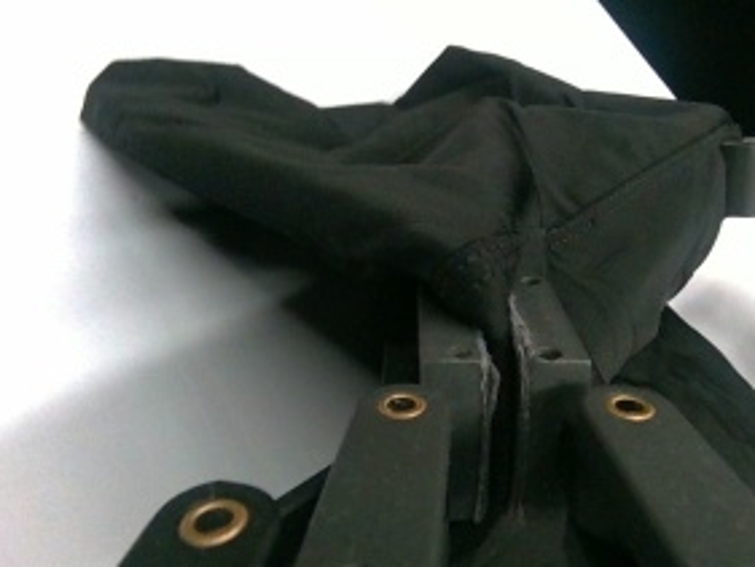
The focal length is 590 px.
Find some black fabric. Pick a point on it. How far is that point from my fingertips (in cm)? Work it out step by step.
Where the fingertips would meet: pixel (476, 315), depth ≈ 11.4 cm
Black fabric: pixel (509, 162), depth ≈ 14.1 cm
Ahead = object depth − fingertip depth = 14.1 − 11.4 = 2.7 cm
Right of the fingertips ≈ 1.0 cm
Down from the fingertips ≈ -3.5 cm
Straight-line distance = √(ahead² + right² + down²) = √(2.7² + 1.0² + (-3.5)²) = 4.5 cm
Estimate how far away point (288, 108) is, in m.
0.170
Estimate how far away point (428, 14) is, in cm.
28.0
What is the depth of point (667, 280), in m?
0.172
